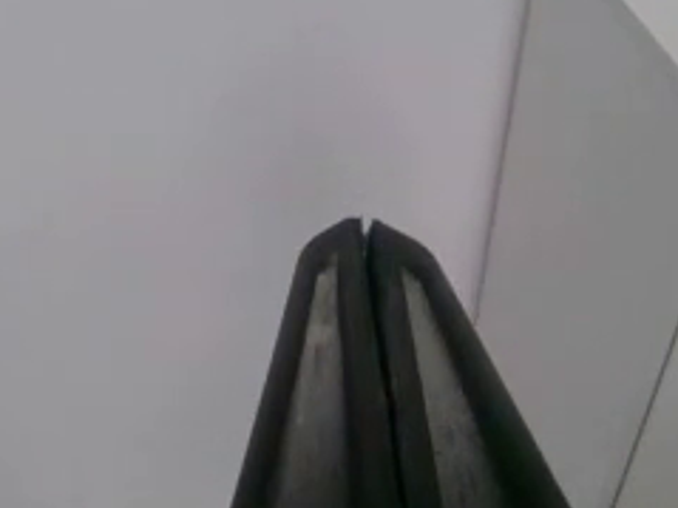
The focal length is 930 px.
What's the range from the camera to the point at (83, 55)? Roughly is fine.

about 521 mm

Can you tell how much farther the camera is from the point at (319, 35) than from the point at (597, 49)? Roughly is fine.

about 102 mm

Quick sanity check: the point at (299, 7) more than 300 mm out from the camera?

yes

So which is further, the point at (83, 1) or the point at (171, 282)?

the point at (171, 282)

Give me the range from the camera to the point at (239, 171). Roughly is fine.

about 578 mm

